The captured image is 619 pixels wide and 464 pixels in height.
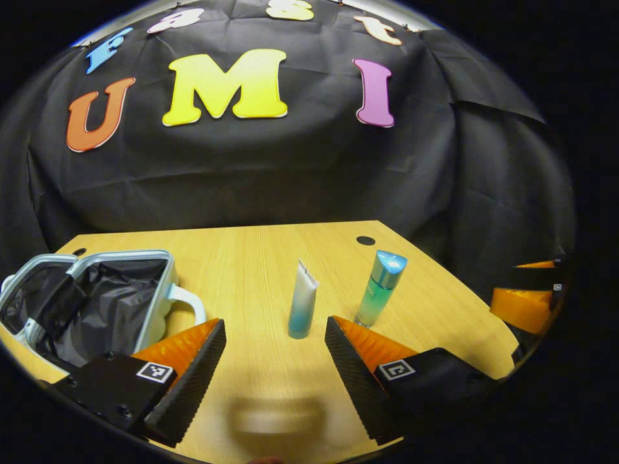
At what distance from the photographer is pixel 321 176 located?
0.555 metres

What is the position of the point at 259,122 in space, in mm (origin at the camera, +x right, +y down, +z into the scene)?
(-117, -323, 444)

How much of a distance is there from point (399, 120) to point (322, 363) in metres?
0.749

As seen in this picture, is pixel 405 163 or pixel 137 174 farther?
pixel 405 163

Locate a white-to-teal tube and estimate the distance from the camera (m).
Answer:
(302, 299), 0.214 m

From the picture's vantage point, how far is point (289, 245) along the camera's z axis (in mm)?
472

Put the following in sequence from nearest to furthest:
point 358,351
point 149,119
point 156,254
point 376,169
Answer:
point 358,351 → point 156,254 → point 149,119 → point 376,169

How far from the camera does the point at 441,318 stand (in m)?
0.277

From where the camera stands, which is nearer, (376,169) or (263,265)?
(263,265)

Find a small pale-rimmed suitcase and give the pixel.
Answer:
(87, 303)

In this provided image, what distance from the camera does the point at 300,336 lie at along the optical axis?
23.8cm

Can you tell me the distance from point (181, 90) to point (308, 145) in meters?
0.405

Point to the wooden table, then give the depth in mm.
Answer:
(253, 258), 409 mm

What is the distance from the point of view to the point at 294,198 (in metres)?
0.563

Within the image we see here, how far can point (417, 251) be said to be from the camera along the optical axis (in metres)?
0.496

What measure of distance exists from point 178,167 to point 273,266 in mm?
387

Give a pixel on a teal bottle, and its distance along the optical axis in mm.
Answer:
[381,289], 208 mm

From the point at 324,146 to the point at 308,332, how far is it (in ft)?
1.651

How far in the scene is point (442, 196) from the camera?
2.203 feet

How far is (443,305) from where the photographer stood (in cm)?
30.8

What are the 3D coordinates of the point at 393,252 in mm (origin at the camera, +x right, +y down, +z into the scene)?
(209, 56, 477)
